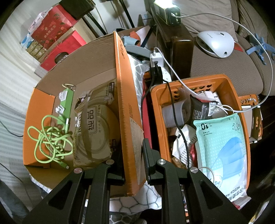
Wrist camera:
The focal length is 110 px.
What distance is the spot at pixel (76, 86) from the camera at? 29.6 cm, roughly.
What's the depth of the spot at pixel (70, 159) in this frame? The camera is 22.4 cm from the spot at pixel (70, 159).
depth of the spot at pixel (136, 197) I'd say 14.0 cm.
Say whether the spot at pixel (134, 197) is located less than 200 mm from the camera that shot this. Yes.
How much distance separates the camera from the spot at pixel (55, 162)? Close to 23.8 cm.
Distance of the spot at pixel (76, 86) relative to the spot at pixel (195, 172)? Roughly 36.5 cm.
